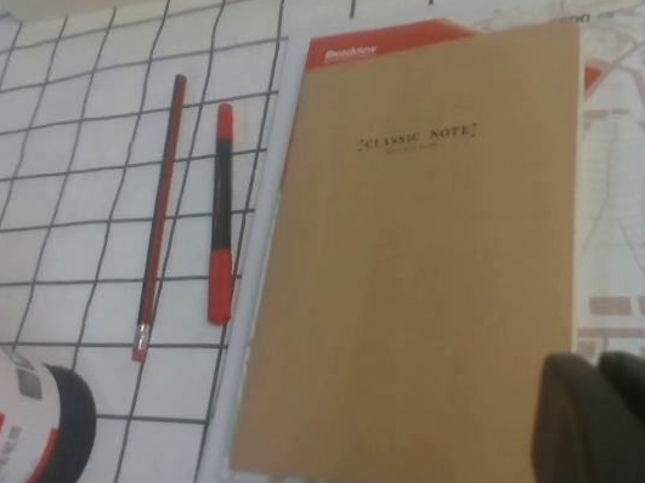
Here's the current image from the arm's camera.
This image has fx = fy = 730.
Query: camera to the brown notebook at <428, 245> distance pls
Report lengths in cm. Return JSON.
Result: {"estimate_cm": 31.8}
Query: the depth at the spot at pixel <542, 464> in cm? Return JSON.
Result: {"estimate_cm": 11.4}
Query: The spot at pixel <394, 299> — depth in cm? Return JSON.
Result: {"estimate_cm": 31.4}
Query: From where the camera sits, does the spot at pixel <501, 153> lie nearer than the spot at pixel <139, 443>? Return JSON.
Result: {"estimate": true}
